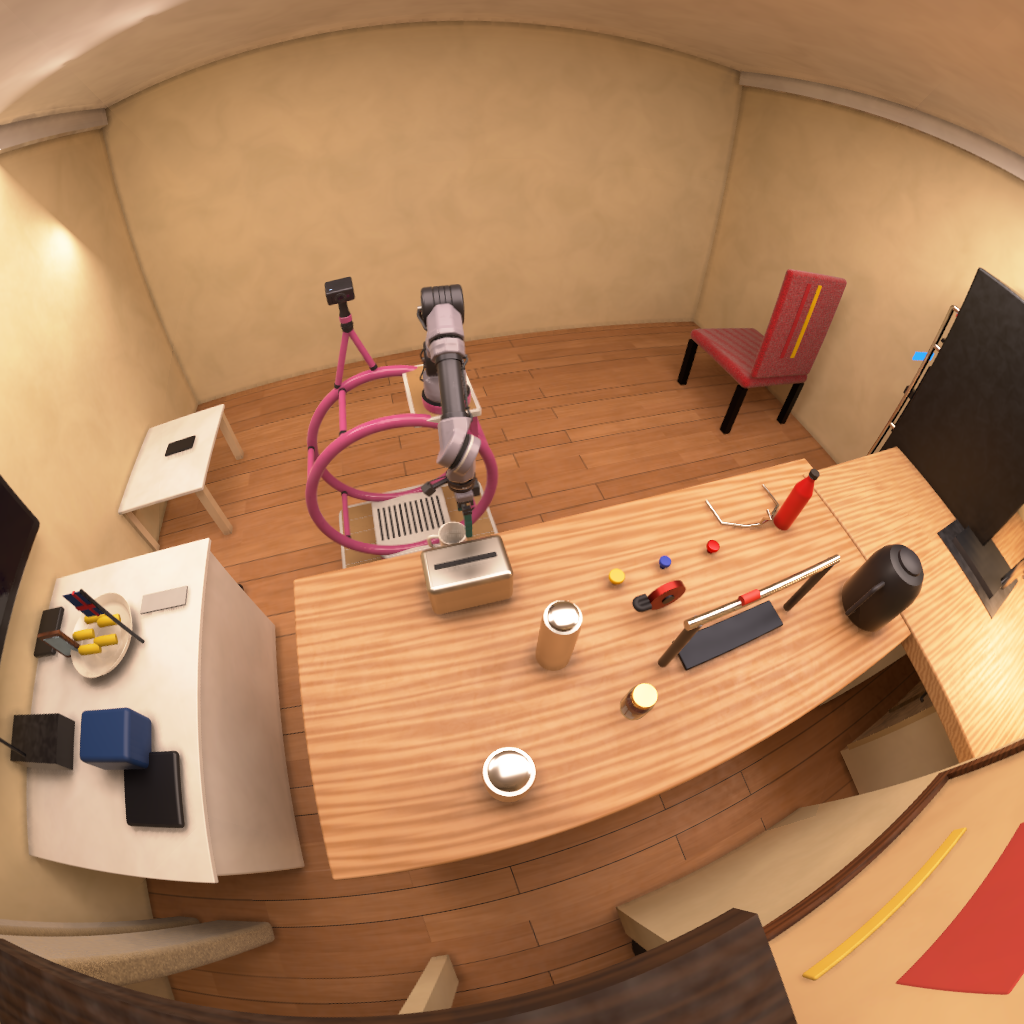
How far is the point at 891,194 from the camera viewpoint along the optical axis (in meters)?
1.65

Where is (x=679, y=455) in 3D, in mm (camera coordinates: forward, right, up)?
(2907, 1143, 386)

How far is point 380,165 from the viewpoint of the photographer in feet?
7.87

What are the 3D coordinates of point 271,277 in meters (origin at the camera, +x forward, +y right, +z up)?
(2.757, -1.830, 1.784)

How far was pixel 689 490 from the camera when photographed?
4.782 feet

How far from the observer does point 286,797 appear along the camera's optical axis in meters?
1.48

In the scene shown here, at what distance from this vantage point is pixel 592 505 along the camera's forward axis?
2.61 meters

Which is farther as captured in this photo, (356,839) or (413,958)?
(413,958)

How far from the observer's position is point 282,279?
9.201 ft

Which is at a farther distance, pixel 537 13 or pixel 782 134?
pixel 782 134

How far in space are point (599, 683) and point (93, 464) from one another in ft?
9.00

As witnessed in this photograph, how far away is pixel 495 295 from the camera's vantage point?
11.535 feet

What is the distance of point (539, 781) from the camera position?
89.1 cm

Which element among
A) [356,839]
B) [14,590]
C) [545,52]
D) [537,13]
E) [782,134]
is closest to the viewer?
[356,839]

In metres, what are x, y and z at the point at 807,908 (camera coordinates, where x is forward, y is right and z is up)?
(0.512, 0.602, -0.807)

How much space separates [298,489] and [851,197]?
4.35 metres

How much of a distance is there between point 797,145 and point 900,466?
106.32 inches

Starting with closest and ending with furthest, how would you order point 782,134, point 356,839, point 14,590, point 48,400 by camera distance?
point 356,839
point 14,590
point 48,400
point 782,134

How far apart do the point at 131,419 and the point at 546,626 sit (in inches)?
118.34

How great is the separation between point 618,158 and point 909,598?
11.822 ft

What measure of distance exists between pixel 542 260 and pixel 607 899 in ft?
13.84

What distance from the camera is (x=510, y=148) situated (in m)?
2.54

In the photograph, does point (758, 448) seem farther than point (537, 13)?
Yes
